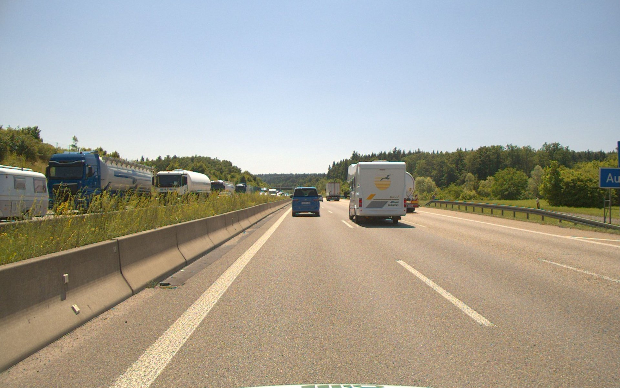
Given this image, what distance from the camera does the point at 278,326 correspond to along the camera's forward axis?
6.00 metres

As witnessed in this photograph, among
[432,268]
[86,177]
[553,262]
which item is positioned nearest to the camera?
[432,268]

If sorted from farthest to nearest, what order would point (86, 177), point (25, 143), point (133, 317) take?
1. point (25, 143)
2. point (86, 177)
3. point (133, 317)

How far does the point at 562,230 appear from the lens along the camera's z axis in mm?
21405

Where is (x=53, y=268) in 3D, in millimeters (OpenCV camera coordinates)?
(-2840, 798, 5651)

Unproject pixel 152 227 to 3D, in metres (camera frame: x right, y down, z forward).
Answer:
(-3.09, 0.66, 9.92)

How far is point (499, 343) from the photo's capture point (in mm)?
5333

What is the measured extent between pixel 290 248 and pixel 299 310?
7556 mm

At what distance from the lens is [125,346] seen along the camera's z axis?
523 cm

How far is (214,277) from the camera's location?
9.48 meters

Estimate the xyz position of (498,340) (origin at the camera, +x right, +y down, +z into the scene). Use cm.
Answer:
(190, 148, 541)

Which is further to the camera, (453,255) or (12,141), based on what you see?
(12,141)

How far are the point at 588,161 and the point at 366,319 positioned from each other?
80.4 metres

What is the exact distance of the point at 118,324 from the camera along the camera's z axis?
6.07 m

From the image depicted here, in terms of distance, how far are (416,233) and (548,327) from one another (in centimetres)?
1384

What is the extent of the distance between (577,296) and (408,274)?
3.02m

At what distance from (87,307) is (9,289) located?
154cm

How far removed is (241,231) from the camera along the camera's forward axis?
68.5 feet

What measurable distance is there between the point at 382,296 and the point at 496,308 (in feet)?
5.36

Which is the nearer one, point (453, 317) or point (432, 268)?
point (453, 317)

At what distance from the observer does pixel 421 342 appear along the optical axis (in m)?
5.35

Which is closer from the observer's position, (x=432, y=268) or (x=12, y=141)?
(x=432, y=268)

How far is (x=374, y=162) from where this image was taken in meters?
23.9
